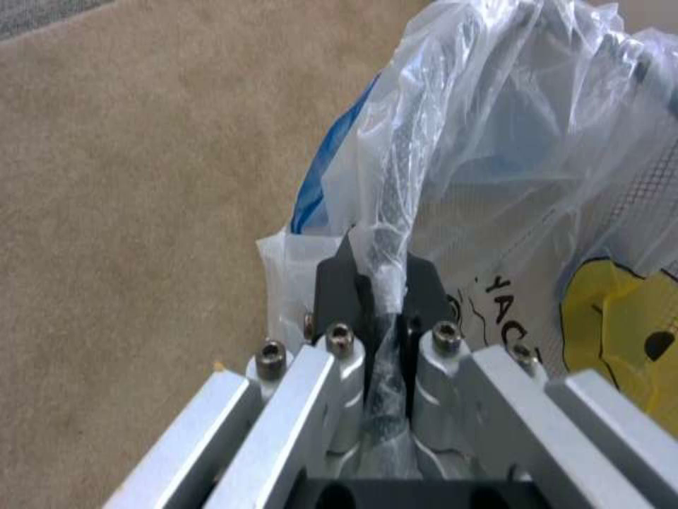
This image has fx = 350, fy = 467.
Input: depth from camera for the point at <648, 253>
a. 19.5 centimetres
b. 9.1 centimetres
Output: a
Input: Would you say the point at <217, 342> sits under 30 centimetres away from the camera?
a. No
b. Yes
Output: a
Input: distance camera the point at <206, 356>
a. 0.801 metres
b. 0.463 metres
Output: b
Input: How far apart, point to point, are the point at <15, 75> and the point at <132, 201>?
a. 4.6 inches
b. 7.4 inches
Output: b
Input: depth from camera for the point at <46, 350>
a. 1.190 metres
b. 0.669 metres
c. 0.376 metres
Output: c
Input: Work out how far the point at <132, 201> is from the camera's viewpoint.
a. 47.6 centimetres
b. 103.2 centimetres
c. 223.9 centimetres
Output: a
